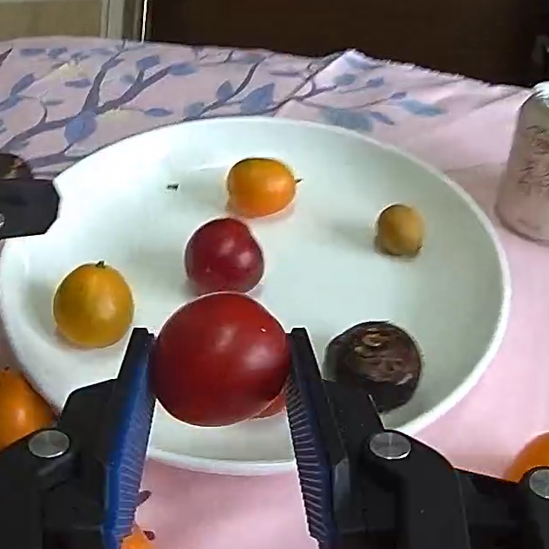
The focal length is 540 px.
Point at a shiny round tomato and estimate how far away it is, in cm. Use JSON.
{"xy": [219, 360], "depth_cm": 10.7}
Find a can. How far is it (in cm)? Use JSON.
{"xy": [547, 187], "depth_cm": 28.3}
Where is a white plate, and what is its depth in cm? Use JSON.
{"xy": [326, 282], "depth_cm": 28.0}
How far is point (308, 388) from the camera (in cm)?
9.3
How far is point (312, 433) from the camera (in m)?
0.08
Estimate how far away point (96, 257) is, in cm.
29.9
